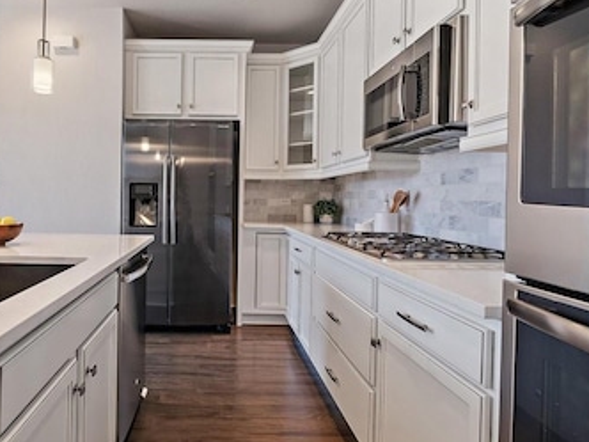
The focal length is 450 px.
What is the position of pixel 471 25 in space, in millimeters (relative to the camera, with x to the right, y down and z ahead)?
(557, -641, 1550)

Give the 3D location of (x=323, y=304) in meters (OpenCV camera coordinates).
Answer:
(0.13, 0.44, 2.51)

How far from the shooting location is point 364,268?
181 cm

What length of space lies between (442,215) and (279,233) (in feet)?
5.55

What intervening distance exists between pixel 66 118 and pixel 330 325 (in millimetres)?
2572

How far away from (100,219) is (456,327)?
9.67ft

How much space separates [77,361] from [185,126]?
8.81ft

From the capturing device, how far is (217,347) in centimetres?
333

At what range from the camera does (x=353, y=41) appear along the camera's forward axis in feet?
9.16

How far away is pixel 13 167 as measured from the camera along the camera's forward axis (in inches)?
128

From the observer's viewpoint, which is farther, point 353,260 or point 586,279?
point 353,260

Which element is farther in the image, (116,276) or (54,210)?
(54,210)

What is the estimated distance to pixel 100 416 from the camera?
1.43 meters

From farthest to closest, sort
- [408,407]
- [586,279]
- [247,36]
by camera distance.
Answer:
[247,36] → [408,407] → [586,279]

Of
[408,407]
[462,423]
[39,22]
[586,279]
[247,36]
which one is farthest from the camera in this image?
[247,36]

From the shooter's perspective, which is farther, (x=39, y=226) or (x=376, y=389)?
(x=39, y=226)

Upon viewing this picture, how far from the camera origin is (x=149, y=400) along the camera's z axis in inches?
92.9

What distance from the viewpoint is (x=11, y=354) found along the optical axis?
714 millimetres

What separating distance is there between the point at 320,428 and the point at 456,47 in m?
1.76

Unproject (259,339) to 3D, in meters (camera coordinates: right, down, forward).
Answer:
(-0.30, 0.93, 3.57)

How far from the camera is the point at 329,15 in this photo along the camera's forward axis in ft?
12.2

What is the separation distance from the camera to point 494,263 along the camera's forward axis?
1681 mm

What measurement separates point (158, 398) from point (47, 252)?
1183 millimetres
